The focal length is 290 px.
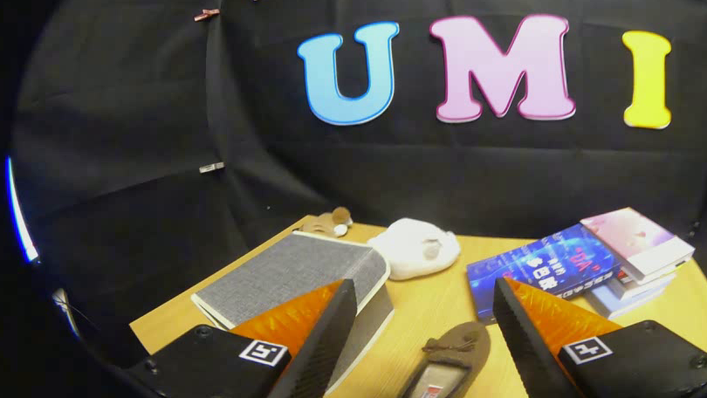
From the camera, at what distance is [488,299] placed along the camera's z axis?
440 mm

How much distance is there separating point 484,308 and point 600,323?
41.1cm

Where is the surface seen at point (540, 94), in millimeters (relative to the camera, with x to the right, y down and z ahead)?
(454, -295, 553)

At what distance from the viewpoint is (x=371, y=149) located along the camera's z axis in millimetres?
845

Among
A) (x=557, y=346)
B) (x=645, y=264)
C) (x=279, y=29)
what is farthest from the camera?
(x=279, y=29)

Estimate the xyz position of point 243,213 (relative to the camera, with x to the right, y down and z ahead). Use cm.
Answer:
(-48.2, 8.1, 118.8)

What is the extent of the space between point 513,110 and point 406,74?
310 millimetres

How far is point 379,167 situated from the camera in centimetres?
85.8

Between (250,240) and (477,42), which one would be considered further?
(250,240)

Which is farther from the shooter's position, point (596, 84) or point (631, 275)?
point (596, 84)

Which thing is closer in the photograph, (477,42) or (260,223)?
(477,42)

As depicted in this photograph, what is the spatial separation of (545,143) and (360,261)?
574 mm

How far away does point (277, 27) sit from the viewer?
0.831 m

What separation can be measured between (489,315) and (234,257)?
3.448 feet

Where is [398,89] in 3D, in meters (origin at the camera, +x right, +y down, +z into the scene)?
(0.112, -0.343, 0.724)

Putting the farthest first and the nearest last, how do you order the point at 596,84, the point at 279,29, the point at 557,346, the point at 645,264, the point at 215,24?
the point at 215,24 → the point at 279,29 → the point at 596,84 → the point at 645,264 → the point at 557,346

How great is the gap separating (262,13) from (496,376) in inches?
53.32

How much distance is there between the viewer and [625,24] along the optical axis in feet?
1.104

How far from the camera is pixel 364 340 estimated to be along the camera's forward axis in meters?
0.439

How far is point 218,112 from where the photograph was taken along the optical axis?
1.075m

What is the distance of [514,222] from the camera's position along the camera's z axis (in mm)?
726

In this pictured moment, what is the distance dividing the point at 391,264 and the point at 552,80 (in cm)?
63.7

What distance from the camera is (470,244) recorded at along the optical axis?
688 millimetres
